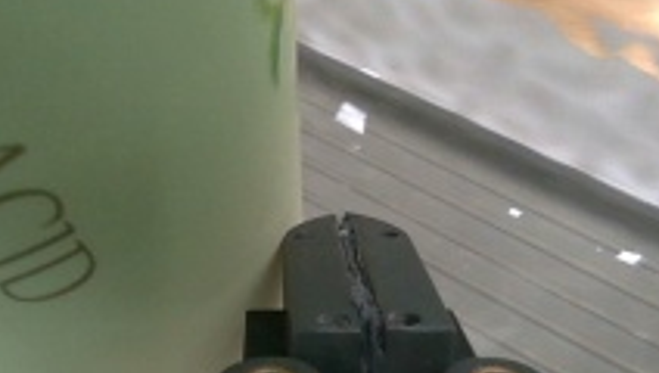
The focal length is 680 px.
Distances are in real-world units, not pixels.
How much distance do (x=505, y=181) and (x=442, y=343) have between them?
12.7 cm

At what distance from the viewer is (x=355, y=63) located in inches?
8.66

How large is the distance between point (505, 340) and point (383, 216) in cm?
4.7

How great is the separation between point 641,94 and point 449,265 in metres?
0.063

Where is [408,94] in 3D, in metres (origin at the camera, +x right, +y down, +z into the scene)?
(0.024, -0.028, 0.216)

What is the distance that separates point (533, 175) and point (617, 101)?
32 mm

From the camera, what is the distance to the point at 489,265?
0.185m

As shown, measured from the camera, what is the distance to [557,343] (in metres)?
0.174

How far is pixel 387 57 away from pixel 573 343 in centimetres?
9.9

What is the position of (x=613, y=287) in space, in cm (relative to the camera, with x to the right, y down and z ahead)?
(7.5, 2.7, 18.2)

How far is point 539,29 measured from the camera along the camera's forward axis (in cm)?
17.4

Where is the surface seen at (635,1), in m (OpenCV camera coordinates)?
(0.066, -0.040, 0.155)

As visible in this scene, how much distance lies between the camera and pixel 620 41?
0.540 ft

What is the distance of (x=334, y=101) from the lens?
21.4 centimetres

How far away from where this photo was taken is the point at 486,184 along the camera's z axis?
19.8cm

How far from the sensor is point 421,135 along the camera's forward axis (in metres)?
0.208

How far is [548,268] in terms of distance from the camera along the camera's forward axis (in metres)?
0.185

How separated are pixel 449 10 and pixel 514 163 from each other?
4.9cm
